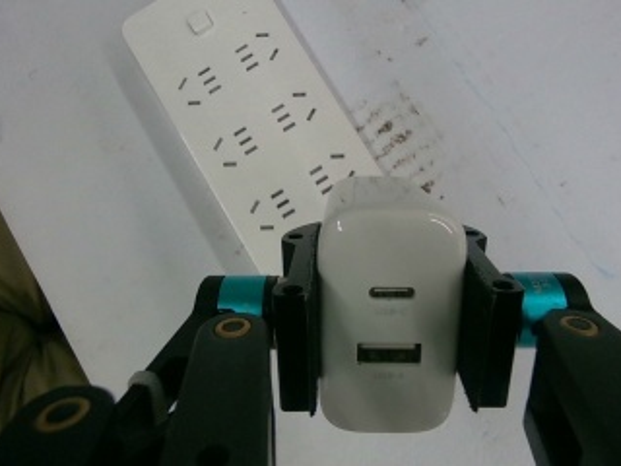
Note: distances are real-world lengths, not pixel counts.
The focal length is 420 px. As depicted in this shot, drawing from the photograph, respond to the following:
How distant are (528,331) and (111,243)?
25.7cm

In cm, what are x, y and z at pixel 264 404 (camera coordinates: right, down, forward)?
(-0.6, 2.2, 5.4)

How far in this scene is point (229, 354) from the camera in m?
0.064

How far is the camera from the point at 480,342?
80 millimetres

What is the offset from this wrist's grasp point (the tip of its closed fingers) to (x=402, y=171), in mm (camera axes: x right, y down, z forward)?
(42, -44, 146)

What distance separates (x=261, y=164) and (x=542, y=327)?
18.9 centimetres

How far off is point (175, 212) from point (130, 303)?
6.3 centimetres

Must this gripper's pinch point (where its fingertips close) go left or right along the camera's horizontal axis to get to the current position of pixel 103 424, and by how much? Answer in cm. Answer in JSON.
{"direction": "left", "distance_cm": 4.1}

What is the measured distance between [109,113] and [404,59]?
0.193m

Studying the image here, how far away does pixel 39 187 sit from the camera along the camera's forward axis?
0.282 m

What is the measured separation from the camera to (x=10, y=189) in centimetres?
28.4

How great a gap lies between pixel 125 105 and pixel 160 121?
0.086ft

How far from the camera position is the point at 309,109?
0.237 metres

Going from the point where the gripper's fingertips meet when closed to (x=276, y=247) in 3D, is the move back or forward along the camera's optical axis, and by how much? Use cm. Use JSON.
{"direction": "forward", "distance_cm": 12.2}

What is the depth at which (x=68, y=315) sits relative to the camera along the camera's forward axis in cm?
27.3

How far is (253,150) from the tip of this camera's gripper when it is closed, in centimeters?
14.6

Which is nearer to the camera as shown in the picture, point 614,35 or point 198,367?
point 198,367

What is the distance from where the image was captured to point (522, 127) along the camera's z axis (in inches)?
9.91

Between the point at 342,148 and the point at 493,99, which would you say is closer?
the point at 342,148

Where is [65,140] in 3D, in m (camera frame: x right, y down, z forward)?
(-0.159, -0.060, 0.283)

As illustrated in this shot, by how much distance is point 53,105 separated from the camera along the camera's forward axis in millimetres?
286

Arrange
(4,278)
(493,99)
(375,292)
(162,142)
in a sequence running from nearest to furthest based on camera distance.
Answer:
(375,292), (493,99), (162,142), (4,278)

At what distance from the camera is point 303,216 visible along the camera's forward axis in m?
0.233

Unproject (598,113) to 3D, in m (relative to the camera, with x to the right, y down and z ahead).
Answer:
(0.177, -0.073, 0.248)

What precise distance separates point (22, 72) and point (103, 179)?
94 millimetres

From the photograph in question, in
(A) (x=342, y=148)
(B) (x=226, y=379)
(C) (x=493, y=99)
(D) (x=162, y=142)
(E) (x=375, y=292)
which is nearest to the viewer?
(B) (x=226, y=379)

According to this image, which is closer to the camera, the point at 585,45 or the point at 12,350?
the point at 585,45
